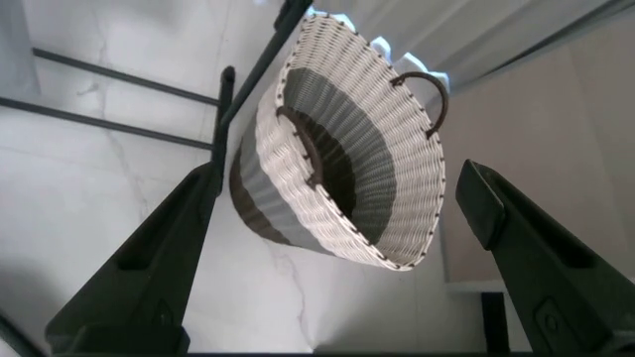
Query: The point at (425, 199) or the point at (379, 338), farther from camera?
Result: point at (379, 338)
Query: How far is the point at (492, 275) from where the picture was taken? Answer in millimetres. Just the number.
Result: 1094
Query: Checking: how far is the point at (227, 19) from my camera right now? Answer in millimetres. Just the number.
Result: 1075
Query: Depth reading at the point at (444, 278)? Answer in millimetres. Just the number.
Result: 1235
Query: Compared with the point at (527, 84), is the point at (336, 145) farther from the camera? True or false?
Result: False
